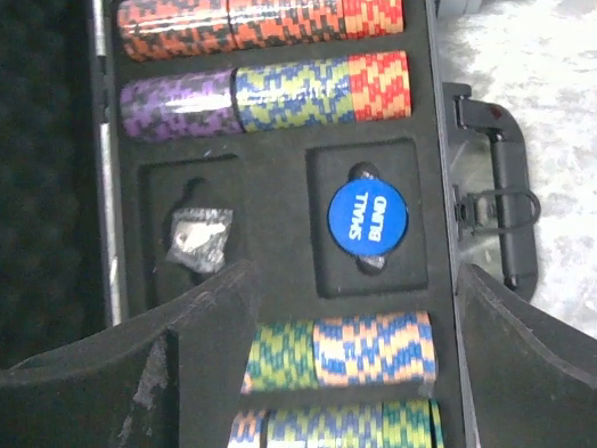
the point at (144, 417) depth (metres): 0.084
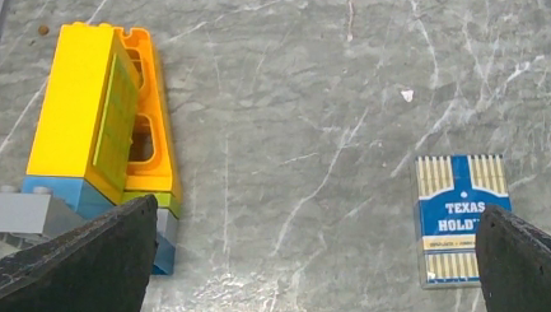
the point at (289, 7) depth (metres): 0.457
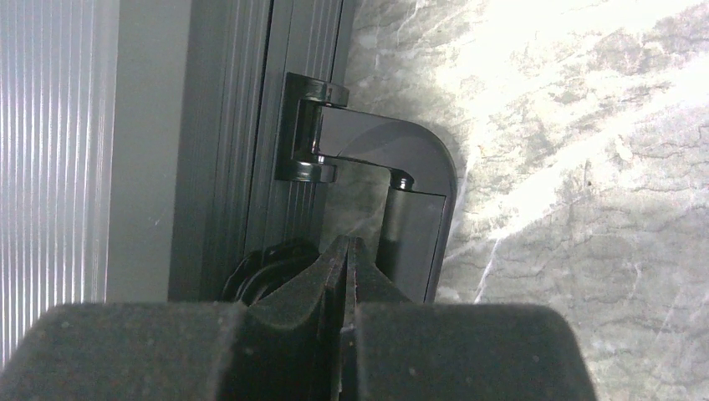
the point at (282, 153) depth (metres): 0.126
